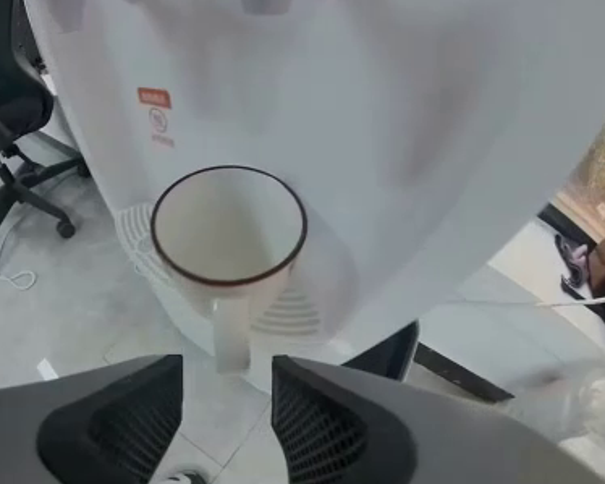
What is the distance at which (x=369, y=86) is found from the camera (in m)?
0.076

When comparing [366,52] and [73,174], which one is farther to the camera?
[73,174]

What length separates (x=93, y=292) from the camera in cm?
53.7

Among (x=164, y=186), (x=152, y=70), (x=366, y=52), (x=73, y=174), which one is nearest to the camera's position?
(x=366, y=52)

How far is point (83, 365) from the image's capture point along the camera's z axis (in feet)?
1.419

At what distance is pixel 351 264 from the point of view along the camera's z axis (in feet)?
0.446

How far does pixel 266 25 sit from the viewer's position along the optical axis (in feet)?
0.244

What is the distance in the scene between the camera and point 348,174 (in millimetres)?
103

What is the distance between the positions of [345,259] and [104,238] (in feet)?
2.752

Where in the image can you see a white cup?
(227, 230)

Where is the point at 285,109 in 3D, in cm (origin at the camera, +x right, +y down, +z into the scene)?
(-0.5, -5.6, 9.7)

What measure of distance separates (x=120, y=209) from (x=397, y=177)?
26.0cm

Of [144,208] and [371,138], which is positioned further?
[144,208]

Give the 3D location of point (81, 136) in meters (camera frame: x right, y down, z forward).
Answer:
(-0.185, -0.094, 0.144)

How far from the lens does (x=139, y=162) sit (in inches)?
6.93

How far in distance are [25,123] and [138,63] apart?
864mm

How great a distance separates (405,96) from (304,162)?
0.051 metres

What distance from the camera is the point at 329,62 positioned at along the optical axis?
77 mm
